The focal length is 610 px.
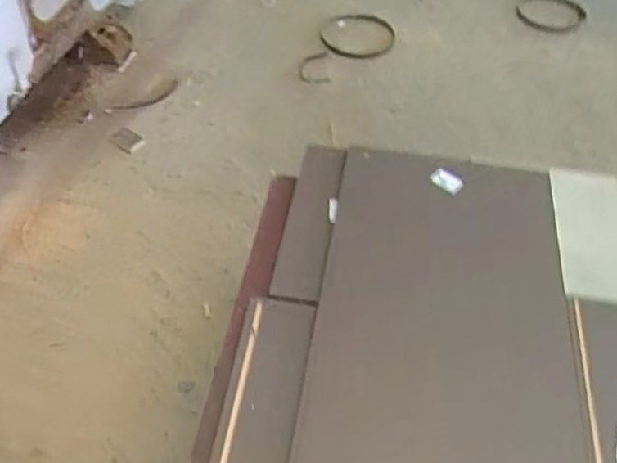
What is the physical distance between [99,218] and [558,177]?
114.2 centimetres

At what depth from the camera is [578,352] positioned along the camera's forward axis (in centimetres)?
108.9

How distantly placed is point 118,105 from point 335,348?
1.236 meters

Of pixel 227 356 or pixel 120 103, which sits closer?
pixel 227 356

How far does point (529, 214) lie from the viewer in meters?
1.321

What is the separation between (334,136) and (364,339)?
29.20 inches

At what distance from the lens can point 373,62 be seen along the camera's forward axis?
6.781ft

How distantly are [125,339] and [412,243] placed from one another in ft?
2.232

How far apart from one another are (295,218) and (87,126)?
2.906 ft

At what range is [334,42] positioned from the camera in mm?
2090

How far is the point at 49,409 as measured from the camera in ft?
4.245

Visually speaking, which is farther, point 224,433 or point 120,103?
point 120,103

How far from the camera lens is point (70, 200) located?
1644 mm

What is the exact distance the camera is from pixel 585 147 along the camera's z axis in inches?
73.84

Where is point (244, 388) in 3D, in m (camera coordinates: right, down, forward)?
(-0.109, 0.265, 1.040)

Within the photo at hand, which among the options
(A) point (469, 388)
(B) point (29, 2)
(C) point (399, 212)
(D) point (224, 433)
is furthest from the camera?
(B) point (29, 2)

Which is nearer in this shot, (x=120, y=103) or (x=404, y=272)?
(x=404, y=272)

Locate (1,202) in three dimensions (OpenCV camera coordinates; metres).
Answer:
(-0.819, -0.077, 1.639)

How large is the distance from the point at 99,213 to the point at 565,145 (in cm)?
139.2

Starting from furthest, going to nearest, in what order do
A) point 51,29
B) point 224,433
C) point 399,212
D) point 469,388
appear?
1. point 51,29
2. point 399,212
3. point 469,388
4. point 224,433

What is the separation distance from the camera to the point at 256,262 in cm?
119.5

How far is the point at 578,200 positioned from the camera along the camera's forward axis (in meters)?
1.334

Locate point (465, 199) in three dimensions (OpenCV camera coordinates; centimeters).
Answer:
(34.2, -7.1, 134.4)
